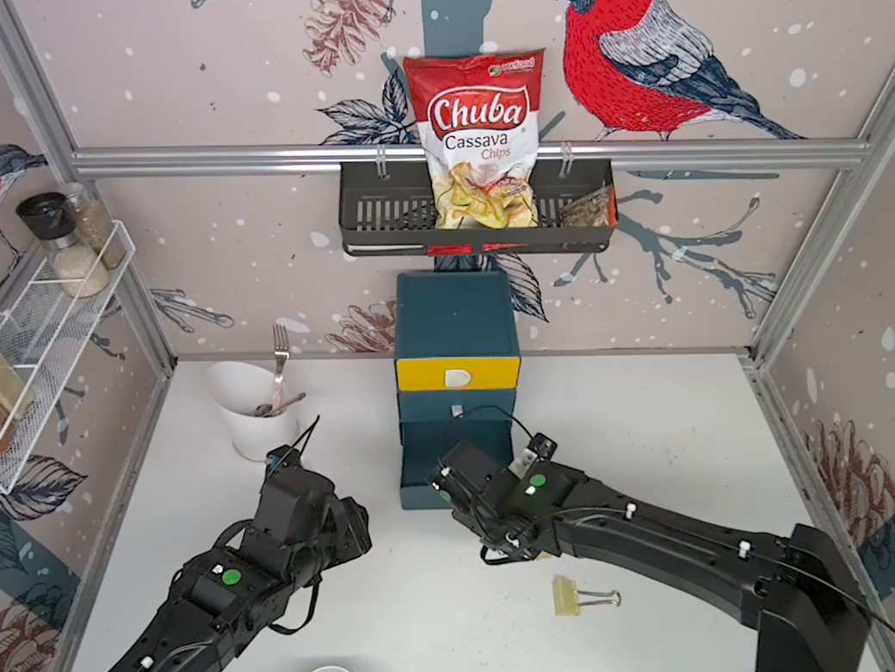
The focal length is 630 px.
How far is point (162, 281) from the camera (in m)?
1.141
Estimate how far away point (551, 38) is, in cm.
85.8
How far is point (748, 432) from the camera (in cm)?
111.5
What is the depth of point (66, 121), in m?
0.906
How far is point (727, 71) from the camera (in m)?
0.889
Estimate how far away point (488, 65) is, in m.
0.807
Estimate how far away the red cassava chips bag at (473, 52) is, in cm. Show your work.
Endpoints: (403, 58), (543, 46)
True size ≈ 18.2 cm
Apparent size = √((543 - 403)² + (58 - 46)²) = 141 px
Distance = focal length × true size / apparent size = 630 × 18.2 / 141 = 81.3 cm
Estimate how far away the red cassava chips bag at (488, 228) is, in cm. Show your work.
Endpoints: (438, 229), (537, 228)
True size ≈ 14.2 cm
Apparent size = √((537 - 438)² + (229 - 228)²) = 99 px
Distance = focal length × true size / apparent size = 630 × 14.2 / 99 = 90.4 cm
